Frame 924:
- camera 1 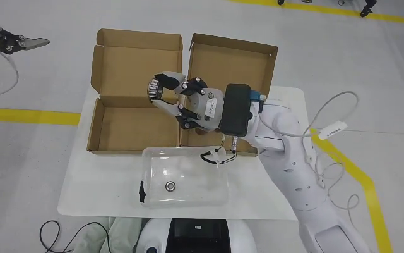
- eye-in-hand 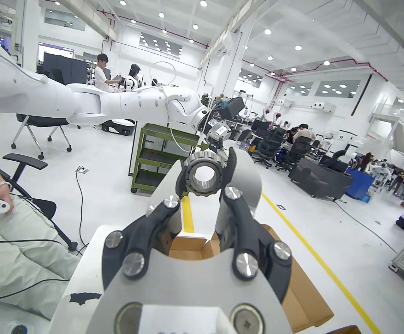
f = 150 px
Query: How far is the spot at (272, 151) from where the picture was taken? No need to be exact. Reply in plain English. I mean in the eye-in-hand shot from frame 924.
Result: Around 3.5 m.
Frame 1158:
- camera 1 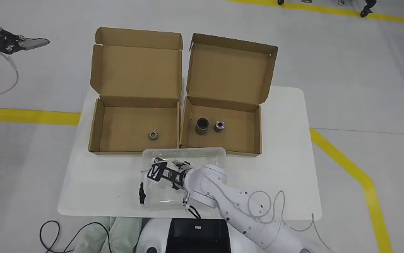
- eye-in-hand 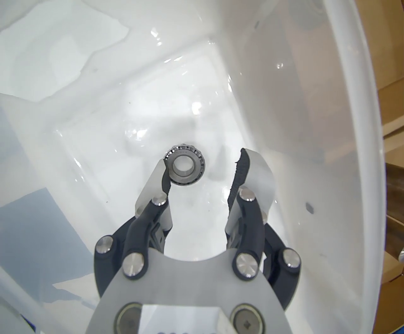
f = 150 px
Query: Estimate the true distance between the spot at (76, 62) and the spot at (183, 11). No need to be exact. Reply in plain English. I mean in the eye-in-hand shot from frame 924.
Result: Approximately 3.5 m.
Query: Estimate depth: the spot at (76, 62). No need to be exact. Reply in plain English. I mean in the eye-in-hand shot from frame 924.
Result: The depth is 3.7 m.
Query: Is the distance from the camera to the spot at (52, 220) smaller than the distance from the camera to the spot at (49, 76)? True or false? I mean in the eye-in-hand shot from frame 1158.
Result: false
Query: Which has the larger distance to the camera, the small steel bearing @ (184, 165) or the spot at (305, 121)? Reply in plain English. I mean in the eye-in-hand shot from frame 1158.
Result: The small steel bearing @ (184, 165) is further.
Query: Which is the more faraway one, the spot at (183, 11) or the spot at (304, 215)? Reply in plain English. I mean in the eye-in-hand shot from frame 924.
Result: The spot at (183, 11), it's more distant.
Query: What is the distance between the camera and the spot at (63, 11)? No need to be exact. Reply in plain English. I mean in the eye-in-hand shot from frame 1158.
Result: 0.1 m.
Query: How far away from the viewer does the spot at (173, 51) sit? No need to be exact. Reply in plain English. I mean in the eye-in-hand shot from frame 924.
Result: About 6.0 m.
